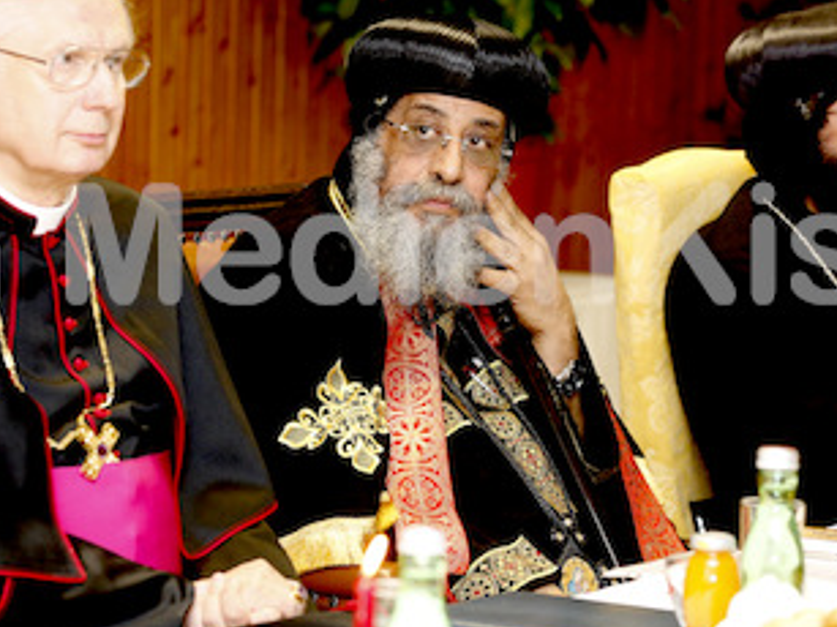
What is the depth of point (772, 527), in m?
2.629
